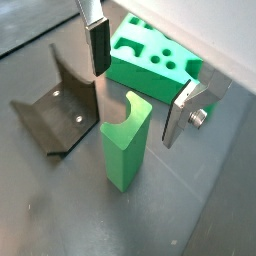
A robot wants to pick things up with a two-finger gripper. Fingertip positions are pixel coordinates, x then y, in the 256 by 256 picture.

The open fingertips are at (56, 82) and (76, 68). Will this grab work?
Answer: Yes

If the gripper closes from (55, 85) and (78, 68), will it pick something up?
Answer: Yes

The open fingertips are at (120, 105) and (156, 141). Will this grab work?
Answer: Yes

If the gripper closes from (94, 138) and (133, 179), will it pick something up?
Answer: Yes

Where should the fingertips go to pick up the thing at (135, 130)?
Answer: [[100, 159], [154, 125]]

